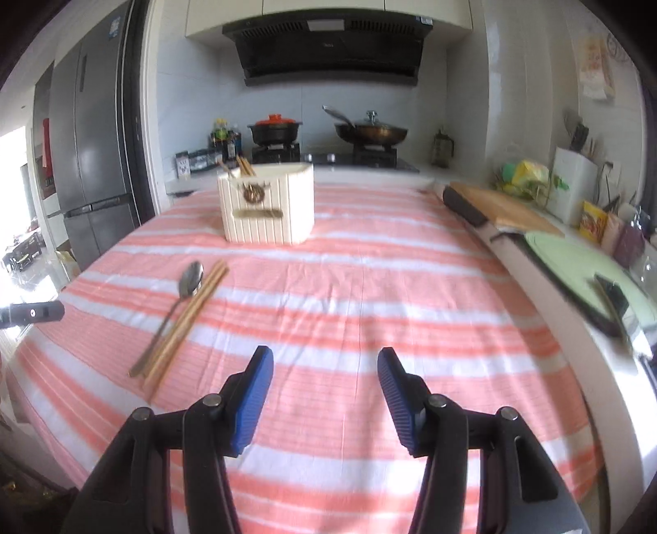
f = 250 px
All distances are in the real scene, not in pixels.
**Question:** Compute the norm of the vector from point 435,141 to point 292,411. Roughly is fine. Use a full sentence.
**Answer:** Taking depth into account, point 435,141 and point 292,411 are 135 cm apart.

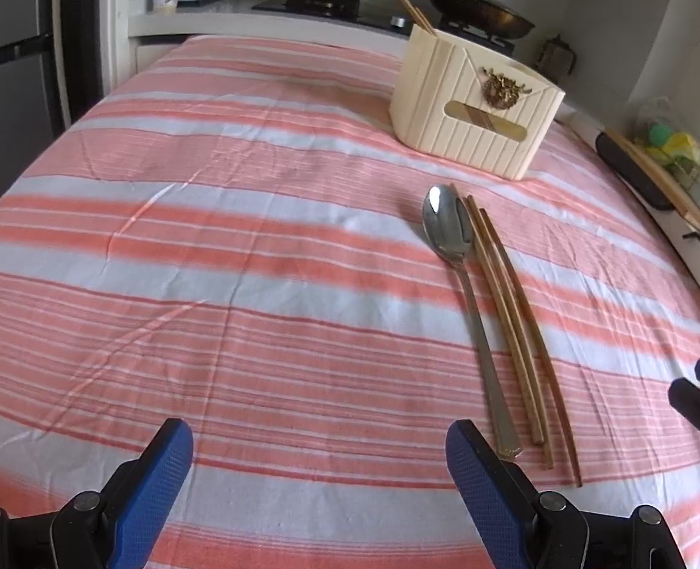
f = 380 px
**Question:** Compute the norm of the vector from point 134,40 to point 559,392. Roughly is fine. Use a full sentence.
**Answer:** Taking depth into account, point 134,40 and point 559,392 are 92 cm apart.

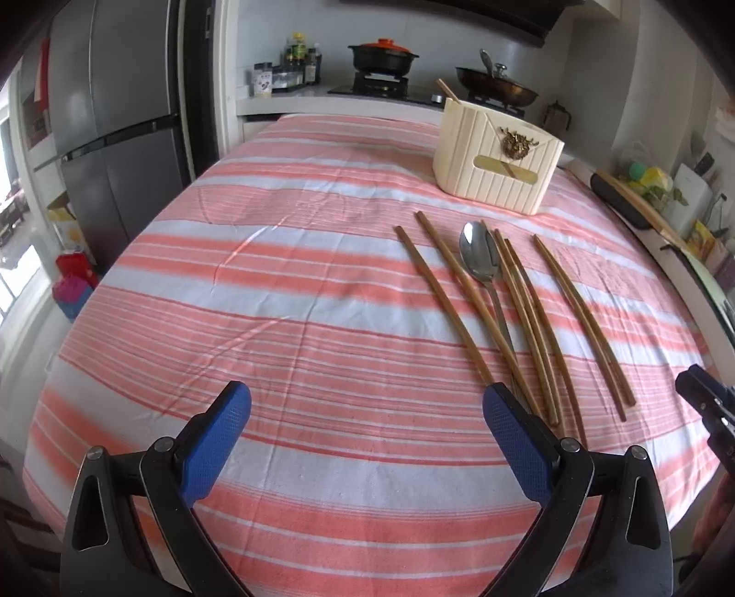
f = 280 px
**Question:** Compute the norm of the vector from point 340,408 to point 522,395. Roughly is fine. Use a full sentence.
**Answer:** Taking depth into account, point 340,408 and point 522,395 are 12 cm apart.

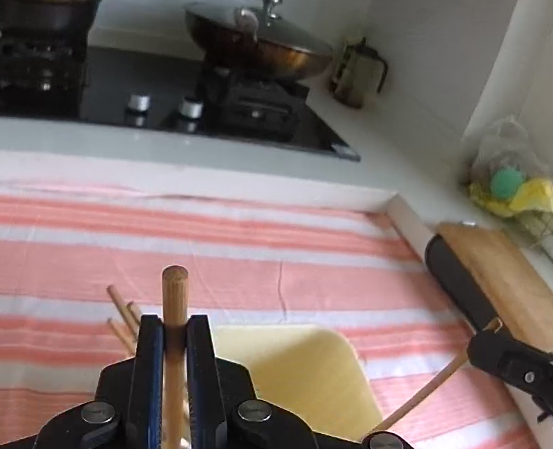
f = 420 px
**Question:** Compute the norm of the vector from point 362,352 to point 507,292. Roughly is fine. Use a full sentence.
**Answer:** Taking depth into account, point 362,352 and point 507,292 are 28 cm apart.

